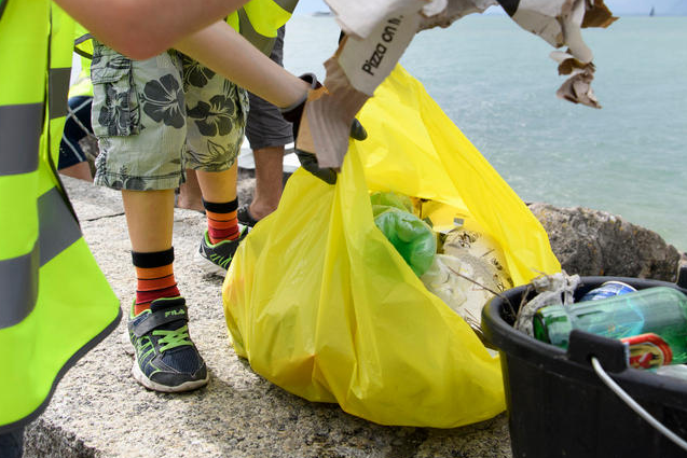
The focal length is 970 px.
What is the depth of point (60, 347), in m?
0.910
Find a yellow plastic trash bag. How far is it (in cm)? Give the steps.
Location: (362, 282)
Edges: (337, 402), (436, 105)
Size in the image = √((436 − 337)² + (402 − 105)²) = 313 px
Actual size ≈ 43.8 cm
Depth = focal length × actual size / size in the image = 970 × 43.8 / 313 = 135.7 cm
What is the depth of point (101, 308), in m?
0.963
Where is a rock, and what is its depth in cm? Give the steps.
Location: (605, 245)
Edges: (531, 211), (676, 267)
Size in the image = √((676 − 531)² + (267 − 211)²) = 155 px
Actual size ≈ 35.2 cm
Depth = focal length × actual size / size in the image = 970 × 35.2 / 155 = 220.3 cm
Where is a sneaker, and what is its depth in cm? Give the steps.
Location: (166, 348)
Edges: (152, 302), (178, 392)
Size in the image = √((178 − 152)² + (392 − 302)²) = 94 px
Actual size ≈ 14.2 cm
Depth = focal length × actual size / size in the image = 970 × 14.2 / 94 = 146.5 cm
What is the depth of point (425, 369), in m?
1.262
